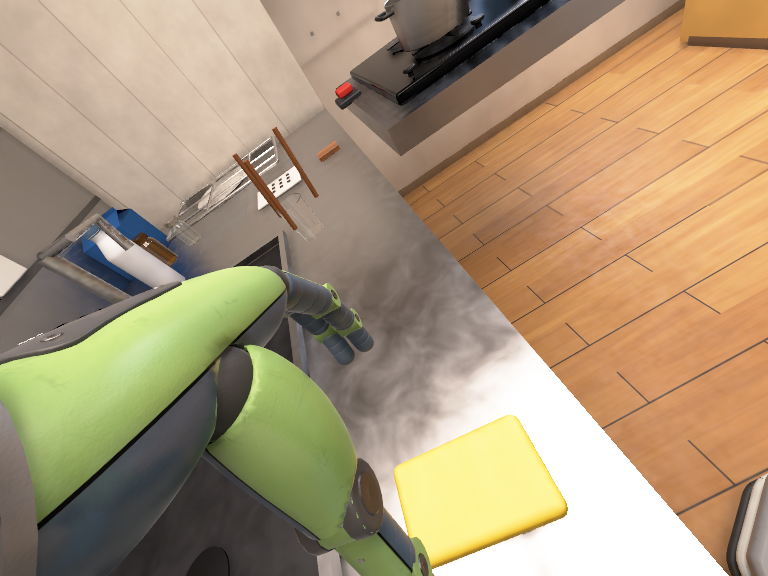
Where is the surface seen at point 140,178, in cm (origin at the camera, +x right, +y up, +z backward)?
(-96.2, 43.3, -125.5)

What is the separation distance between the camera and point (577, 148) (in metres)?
1.788

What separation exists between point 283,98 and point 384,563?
57.42 inches

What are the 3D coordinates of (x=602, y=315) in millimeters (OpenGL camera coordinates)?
(826, -104, -1202)

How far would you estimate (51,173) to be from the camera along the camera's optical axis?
112.0 cm

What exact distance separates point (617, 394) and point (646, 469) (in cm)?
21.6

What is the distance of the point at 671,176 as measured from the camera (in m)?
1.411

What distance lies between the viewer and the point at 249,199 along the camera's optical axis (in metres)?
1.067

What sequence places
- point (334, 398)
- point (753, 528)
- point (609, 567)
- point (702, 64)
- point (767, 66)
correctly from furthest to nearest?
1. point (702, 64)
2. point (767, 66)
3. point (753, 528)
4. point (334, 398)
5. point (609, 567)

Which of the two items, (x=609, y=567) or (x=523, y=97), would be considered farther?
(x=523, y=97)

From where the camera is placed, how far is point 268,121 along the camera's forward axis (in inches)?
49.96

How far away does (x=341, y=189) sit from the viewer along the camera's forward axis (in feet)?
2.572

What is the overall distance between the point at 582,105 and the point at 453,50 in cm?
165.5

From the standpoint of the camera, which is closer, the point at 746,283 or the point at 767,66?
the point at 746,283

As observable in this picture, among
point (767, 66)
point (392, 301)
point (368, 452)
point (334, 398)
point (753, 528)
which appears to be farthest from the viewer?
point (767, 66)

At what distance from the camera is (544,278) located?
1.407 metres

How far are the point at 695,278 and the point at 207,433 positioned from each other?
1564 mm

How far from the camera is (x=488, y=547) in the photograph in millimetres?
261

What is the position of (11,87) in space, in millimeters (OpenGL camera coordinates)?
(-1174, 632, -1001)

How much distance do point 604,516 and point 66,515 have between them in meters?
0.322

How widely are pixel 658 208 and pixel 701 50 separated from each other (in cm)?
125.4

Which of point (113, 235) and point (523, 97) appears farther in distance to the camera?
point (523, 97)

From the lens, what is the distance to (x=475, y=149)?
2.259 metres
